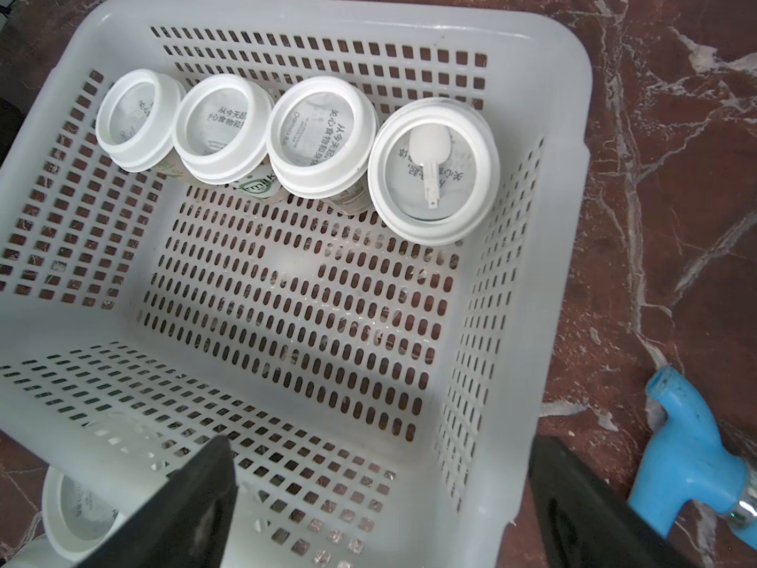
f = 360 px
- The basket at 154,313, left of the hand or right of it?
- left
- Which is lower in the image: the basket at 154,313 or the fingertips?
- the fingertips
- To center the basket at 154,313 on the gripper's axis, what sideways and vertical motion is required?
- left by 19.5 cm / down by 9.6 cm
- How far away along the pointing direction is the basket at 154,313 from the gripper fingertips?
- 19.0 cm
